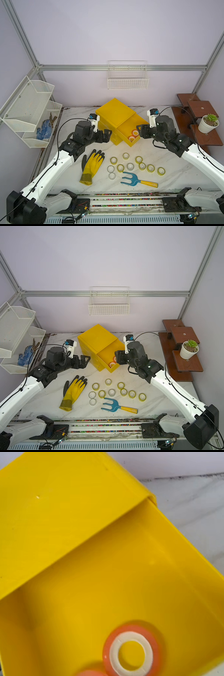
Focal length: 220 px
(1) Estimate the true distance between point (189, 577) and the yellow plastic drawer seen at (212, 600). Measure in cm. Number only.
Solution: 2.9
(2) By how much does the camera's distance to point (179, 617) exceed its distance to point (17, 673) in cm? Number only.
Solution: 3.0
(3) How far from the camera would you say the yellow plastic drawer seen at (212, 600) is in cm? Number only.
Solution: 19.8
